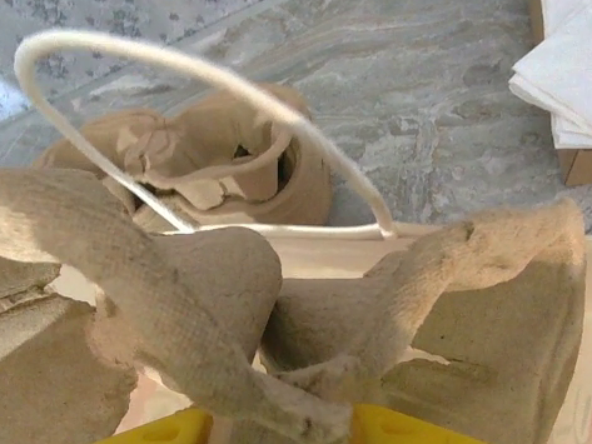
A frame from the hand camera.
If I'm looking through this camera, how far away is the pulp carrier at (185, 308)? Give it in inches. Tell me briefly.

It's about 2.7in away.

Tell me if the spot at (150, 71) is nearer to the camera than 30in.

yes

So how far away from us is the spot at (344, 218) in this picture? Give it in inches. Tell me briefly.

About 17.5in.

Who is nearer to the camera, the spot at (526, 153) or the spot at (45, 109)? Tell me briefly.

That would be the spot at (526, 153).

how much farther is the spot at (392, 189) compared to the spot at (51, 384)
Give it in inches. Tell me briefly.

Roughly 12.5in farther from the camera.

